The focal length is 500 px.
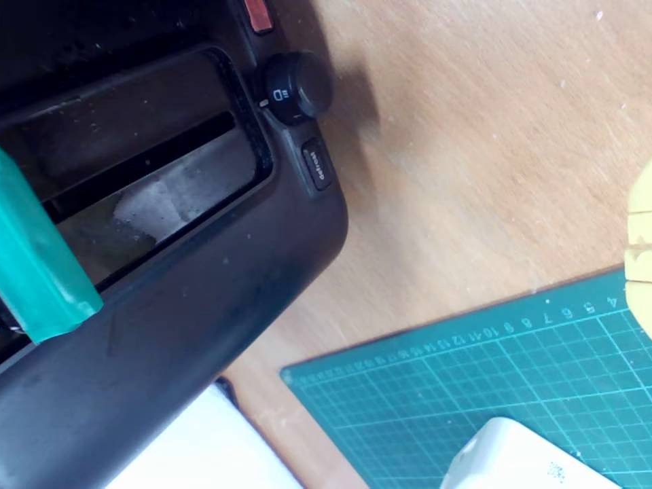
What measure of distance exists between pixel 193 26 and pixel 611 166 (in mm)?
219

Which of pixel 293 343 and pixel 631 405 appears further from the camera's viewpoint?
pixel 293 343

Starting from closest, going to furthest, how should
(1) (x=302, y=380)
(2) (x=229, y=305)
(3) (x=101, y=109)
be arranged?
1. (3) (x=101, y=109)
2. (2) (x=229, y=305)
3. (1) (x=302, y=380)

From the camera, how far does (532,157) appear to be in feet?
0.91

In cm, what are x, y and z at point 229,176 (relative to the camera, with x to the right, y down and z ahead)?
(-4.8, -3.3, 25.2)

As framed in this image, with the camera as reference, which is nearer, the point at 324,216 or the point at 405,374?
the point at 324,216

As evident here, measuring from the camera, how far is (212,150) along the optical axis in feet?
0.81

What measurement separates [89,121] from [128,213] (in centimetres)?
3.7

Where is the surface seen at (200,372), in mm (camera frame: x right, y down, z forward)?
(-60, 61, 242)

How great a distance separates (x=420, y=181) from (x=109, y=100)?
0.630 feet

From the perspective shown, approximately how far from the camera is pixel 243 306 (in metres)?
0.26

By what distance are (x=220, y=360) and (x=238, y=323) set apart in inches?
0.79

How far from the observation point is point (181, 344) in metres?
0.23

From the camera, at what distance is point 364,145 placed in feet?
1.11

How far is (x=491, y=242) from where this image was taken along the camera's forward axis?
12.62 inches

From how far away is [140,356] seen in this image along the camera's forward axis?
0.21 metres

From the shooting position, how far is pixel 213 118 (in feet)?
0.81

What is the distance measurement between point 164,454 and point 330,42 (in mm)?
477

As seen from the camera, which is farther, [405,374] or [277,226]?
[405,374]

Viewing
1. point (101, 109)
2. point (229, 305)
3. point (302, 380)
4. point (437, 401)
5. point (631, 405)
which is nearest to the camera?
point (101, 109)

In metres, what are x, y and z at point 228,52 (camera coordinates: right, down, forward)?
(-0.048, -0.094, 0.252)

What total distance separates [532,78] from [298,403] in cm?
42.3

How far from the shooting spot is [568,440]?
36.6 centimetres
